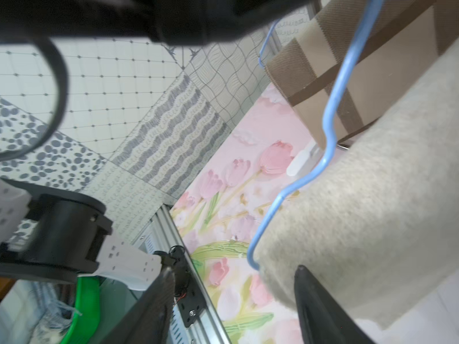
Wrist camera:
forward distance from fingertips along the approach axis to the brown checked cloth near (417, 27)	10 inches
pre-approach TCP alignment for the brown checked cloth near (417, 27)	10 inches right; 5 inches up
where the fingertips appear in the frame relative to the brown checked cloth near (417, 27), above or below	below
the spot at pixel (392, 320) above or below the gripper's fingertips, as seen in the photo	below
